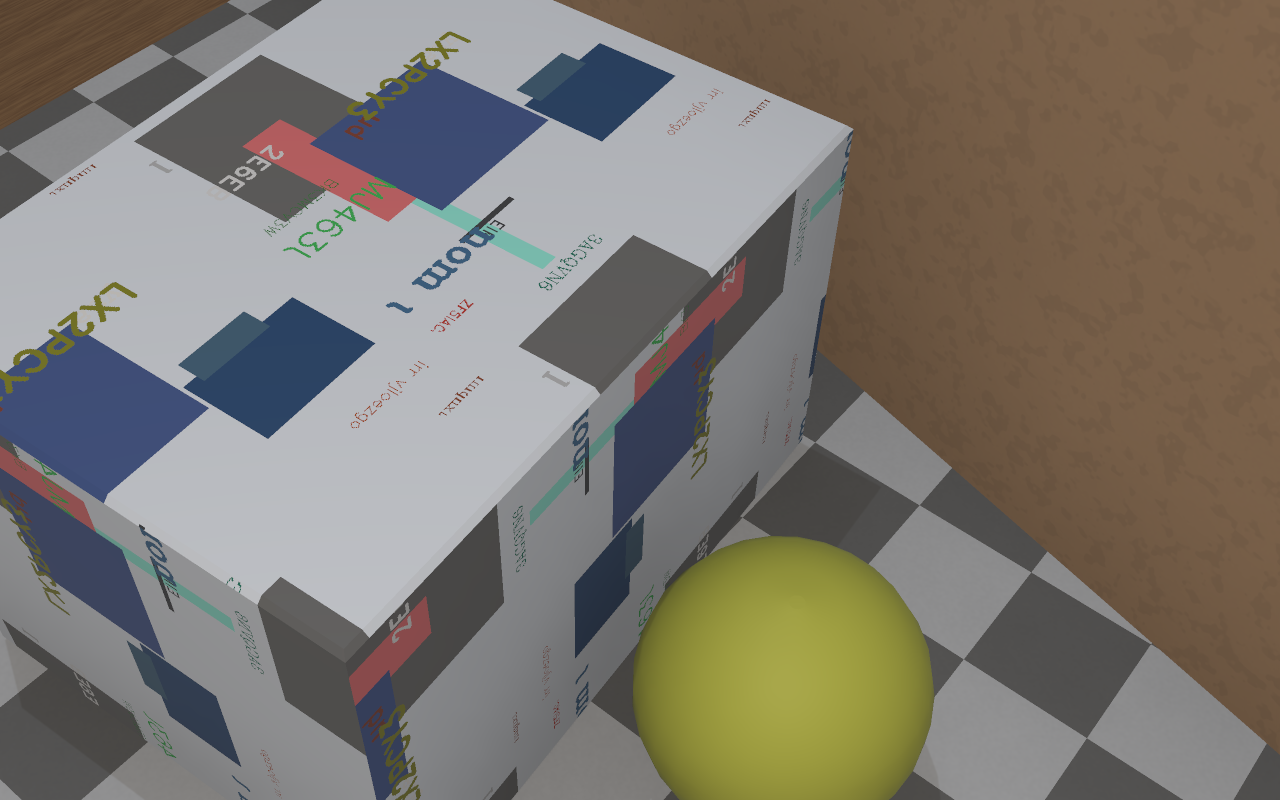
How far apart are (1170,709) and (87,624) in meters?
0.153

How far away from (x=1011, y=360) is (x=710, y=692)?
0.250 ft

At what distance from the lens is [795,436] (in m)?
0.250

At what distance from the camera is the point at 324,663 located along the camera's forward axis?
15.2 centimetres

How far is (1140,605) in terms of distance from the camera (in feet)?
0.751

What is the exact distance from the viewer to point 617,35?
0.711ft

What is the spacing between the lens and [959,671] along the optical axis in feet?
0.743

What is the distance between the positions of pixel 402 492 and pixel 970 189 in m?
0.100

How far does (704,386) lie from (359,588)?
64 millimetres

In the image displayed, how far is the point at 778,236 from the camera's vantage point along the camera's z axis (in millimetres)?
199

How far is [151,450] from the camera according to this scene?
0.164m

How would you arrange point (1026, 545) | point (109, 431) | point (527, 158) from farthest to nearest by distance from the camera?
point (1026, 545) → point (527, 158) → point (109, 431)

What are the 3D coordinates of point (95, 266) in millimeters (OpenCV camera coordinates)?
(-66, -16, 183)

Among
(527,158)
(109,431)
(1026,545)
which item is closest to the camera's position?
(109,431)

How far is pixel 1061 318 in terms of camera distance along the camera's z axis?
214mm

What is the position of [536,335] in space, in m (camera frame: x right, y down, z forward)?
(-0.012, -0.008, 0.177)

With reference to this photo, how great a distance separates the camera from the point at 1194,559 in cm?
21.4

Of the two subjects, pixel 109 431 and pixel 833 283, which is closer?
pixel 109 431

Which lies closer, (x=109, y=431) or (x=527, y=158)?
(x=109, y=431)

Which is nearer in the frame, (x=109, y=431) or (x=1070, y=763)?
(x=109, y=431)

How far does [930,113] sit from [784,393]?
4.8 centimetres

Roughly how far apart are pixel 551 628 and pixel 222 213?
0.067m

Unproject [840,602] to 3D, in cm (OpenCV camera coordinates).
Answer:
(2.5, 2.5, 18.7)
